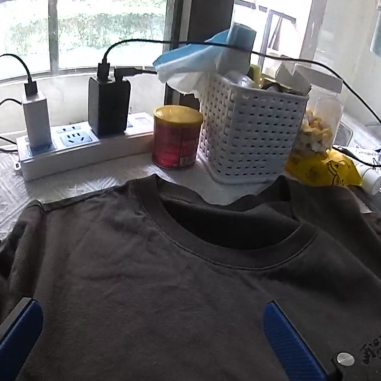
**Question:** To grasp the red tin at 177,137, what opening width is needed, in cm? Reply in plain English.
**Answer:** The breadth of the red tin at 177,137 is about 5.0 cm.

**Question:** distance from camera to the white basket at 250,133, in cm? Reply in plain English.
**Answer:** The white basket at 250,133 lies at roughly 23.7 cm from the camera.

